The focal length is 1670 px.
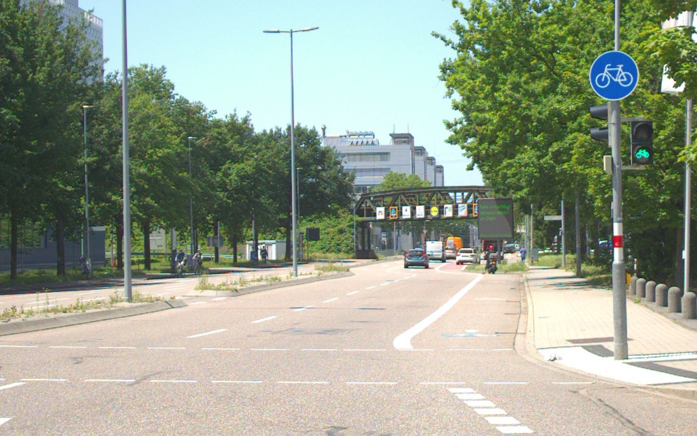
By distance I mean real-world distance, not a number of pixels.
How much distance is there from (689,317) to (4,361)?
13627 millimetres

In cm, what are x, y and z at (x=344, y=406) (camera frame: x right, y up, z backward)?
(-4, -169, -1510)

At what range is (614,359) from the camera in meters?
20.7

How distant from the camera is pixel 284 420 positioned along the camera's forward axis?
1397 centimetres

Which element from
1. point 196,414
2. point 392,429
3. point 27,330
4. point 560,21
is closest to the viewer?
point 392,429

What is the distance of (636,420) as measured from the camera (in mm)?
13973

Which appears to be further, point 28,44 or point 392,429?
point 28,44

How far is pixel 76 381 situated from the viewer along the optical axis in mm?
17749

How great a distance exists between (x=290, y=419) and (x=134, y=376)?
4747 millimetres

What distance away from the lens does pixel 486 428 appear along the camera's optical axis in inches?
525

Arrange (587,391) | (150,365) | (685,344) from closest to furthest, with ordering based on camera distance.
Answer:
(587,391), (150,365), (685,344)

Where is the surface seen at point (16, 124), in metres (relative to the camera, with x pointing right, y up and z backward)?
(-15.41, 4.32, -77.98)

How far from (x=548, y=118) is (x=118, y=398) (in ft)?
140

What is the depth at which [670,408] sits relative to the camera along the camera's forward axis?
49.0 ft

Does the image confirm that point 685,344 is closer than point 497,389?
No

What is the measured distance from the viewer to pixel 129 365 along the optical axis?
20.1m

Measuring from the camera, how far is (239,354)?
73.4ft

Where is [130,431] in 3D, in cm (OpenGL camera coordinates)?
(-172, -168, -1322)

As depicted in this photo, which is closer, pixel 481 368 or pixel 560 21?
pixel 481 368

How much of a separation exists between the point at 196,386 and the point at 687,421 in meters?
5.48

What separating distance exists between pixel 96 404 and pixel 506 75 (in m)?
40.6

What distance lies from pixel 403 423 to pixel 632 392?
3506 millimetres

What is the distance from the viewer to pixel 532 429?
13.3 metres
